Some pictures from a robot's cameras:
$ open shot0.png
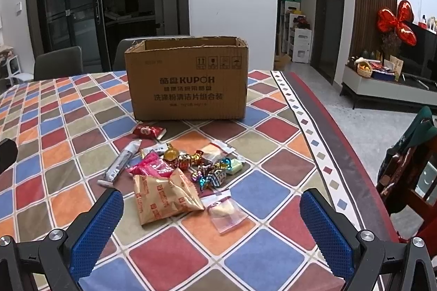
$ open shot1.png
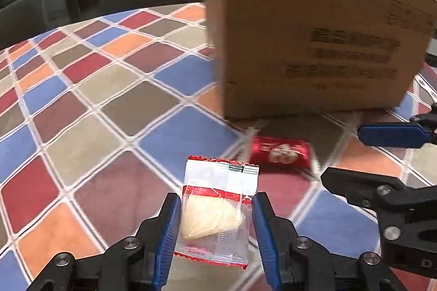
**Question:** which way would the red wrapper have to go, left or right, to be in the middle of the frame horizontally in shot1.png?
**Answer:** left

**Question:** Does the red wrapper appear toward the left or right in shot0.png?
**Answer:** left

